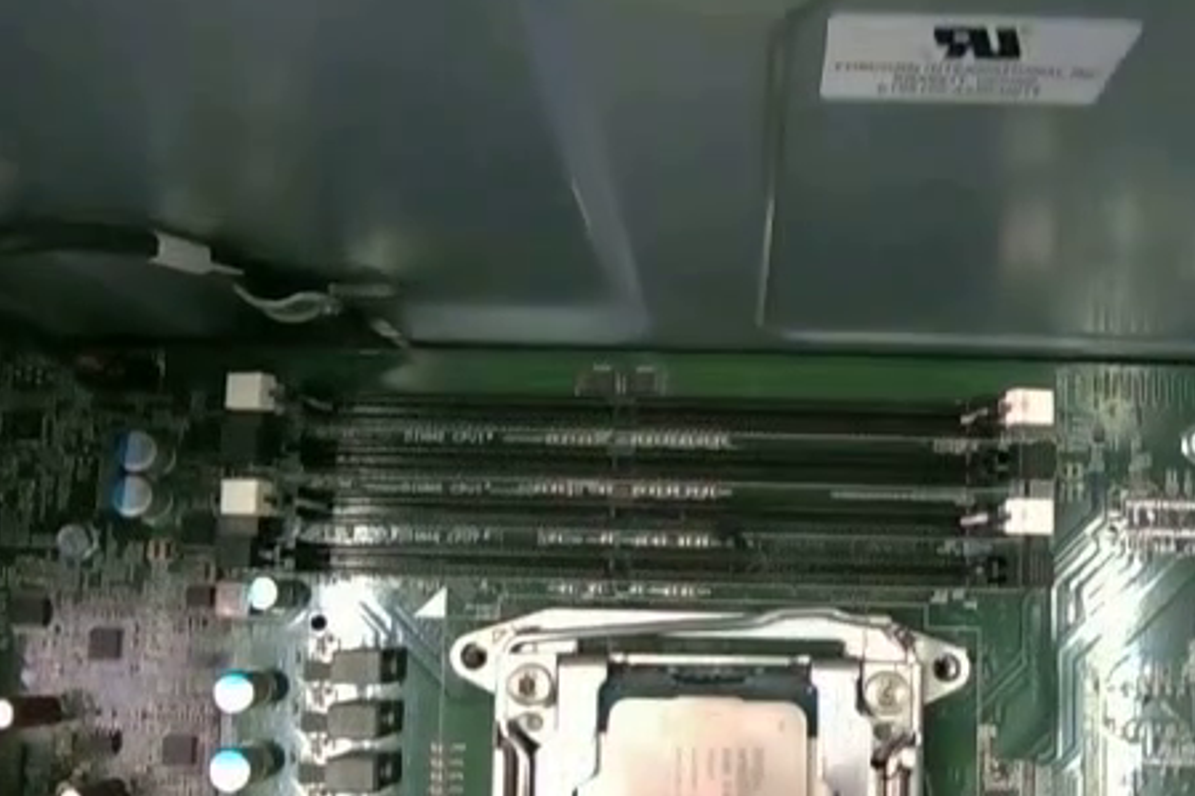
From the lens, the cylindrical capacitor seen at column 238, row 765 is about 7.9 inches away.
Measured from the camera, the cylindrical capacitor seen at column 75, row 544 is 8.2 inches away.
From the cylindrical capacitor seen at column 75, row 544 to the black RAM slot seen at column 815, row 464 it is 5.9 inches.
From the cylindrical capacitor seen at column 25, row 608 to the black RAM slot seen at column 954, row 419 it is 7.5 inches.
